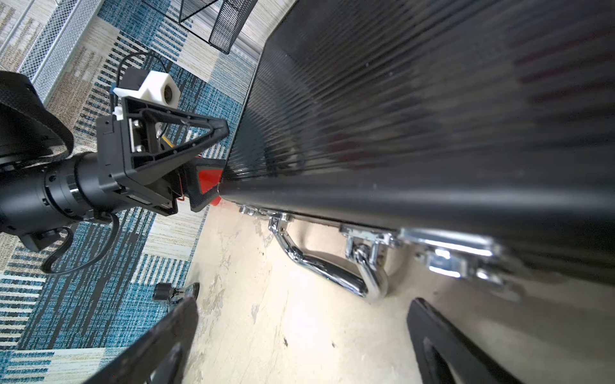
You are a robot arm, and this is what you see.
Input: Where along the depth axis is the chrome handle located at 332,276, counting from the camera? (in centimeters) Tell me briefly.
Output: About 14.9 cm.
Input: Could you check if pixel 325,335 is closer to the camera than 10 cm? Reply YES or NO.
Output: NO
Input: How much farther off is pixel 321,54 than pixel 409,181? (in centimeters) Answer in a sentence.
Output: The gap is 8.6 cm.
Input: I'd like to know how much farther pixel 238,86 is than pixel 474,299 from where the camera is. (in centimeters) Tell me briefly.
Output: 58.2 cm more distance.
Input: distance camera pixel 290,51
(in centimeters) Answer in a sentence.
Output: That's 20.4 cm.
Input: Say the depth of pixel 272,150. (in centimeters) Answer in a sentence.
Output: It's roughly 15.5 cm from the lens.
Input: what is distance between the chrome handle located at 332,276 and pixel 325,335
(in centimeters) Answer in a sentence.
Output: I'd say 4.0 cm.
